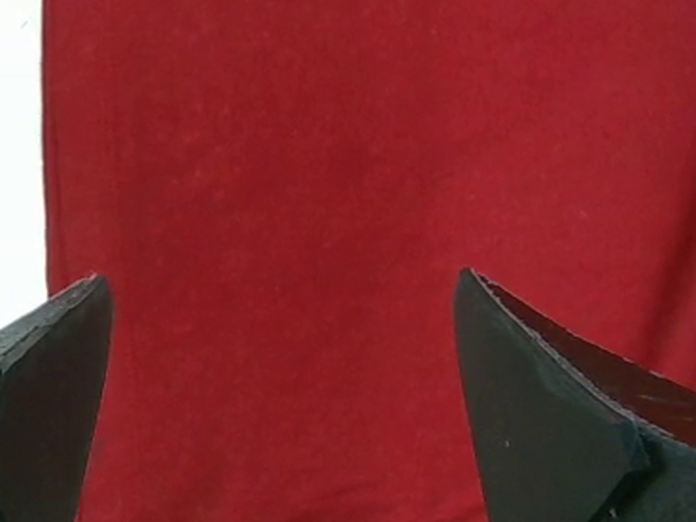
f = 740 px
> Let me know the depth of the surface at (553, 140). In millimeters, please.
360 mm
> Compute the depth of the surface at (407, 469) in camera coordinates. In millimeters, please.
349 mm
> How much distance separates the camera from the surface at (188, 462)? In millimeters, please.
321 mm
> camera to the surface at (186, 180) distance pls
In millimeters, please.
313 mm
> From where this photo was taken, how far away is the surface at (216, 381)? In millimeters, please.
322 mm
